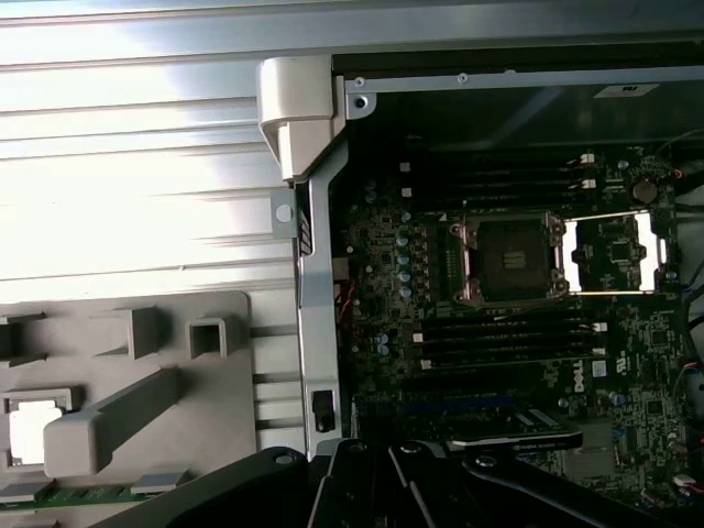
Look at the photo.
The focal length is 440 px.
Along the viewing direction, how far away is pixel <536, 260>? (Unit: cm) Tell me briefly. I'd say 36cm.
Along the viewing direction, how far away is pixel <444, 419>? (Unit: cm) Tell me briefly. I'd say 32cm.
Along the viewing direction, how far away is pixel <617, 274>? (Unit: cm) Tell me briefly. I'd say 36cm.
Along the viewing direction, how far away is pixel <696, 146>? (Unit: cm) Tell me briefly. I'd say 37cm.
Along the viewing direction, how far away is pixel <481, 28>? (Unit: cm) Tell me briefly. I'd say 37cm.
Along the viewing direction, how far away is pixel <305, 124>? (Unit: cm) Tell me briefly. I'd say 21cm.
Check: pixel <551, 26> nearer than 90cm to camera? Return a boolean. True
Please give distance of pixel <696, 146> from pixel <481, 28>. (Unit: cm) Tell me briefly. About 21cm.
